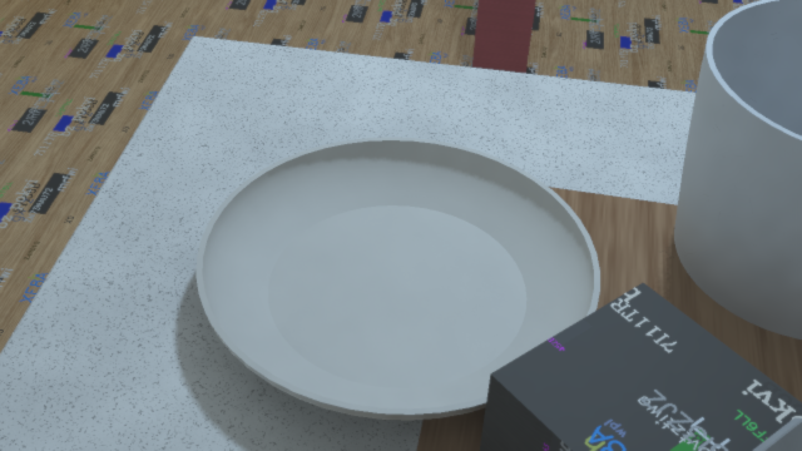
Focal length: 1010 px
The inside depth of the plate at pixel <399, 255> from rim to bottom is 2 cm.
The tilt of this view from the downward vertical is 49 degrees.
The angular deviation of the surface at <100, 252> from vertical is 90 degrees.
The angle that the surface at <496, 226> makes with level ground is 22 degrees.
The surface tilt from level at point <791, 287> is 84 degrees.
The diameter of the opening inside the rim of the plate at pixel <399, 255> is 18 cm.
